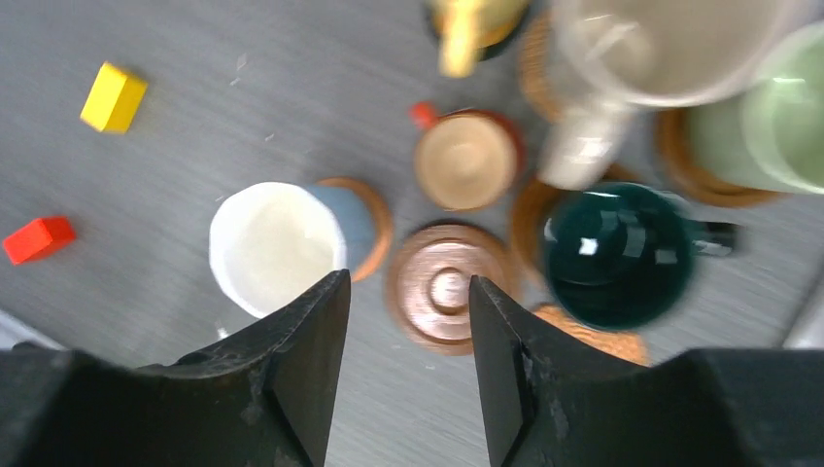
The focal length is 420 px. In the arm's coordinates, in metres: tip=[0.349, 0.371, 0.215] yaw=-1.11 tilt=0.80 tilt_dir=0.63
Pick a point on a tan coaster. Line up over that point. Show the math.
Tan coaster: pixel (376, 204)
Going straight down, the gripper lands at: (453, 233)
Offset right in the image ≈ -0.063 m
Offset up in the image ≈ 0.022 m
Image right, in the arm's axes = (cos(yaw), sin(yaw)) = (cos(-1.11), sin(-1.11)) = (0.445, -0.896)
Image up, in the arm's axes = (-sin(yaw), cos(yaw)) = (0.896, 0.445)
Move = offset right × image right + offset up × image up = -0.063 × (0.445, -0.896) + 0.022 × (0.896, 0.445) = (-0.008, 0.066) m
Target = tip + move = (0.349, 0.371) + (-0.008, 0.066) = (0.341, 0.437) m
Distance to move = √((-0.008)² + 0.066²) = 0.066 m
Lined up to begin with (within 0.02 m)? 0.066 ≥ 0.02, so no
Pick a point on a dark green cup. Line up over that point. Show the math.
Dark green cup: pixel (625, 242)
Going straight down, the gripper lands at: (453, 233)
Offset right in the image ≈ 0.123 m
Offset up in the image ≈ -0.003 m
Image right, in the arm's axes = (cos(yaw), sin(yaw)) = (cos(-1.11), sin(-1.11)) = (0.445, -0.896)
Image up, in the arm's axes = (-sin(yaw), cos(yaw)) = (0.896, 0.445)
Move = offset right × image right + offset up × image up = 0.123 × (0.445, -0.896) + (-0.003) × (0.896, 0.445) = (0.052, -0.112) m
Target = tip + move = (0.349, 0.371) + (0.052, -0.112) = (0.401, 0.259) m
Distance to move = √(0.052² + (-0.112)²) = 0.123 m
Lined up to begin with (within 0.02 m)? 0.123 ≥ 0.02, so no
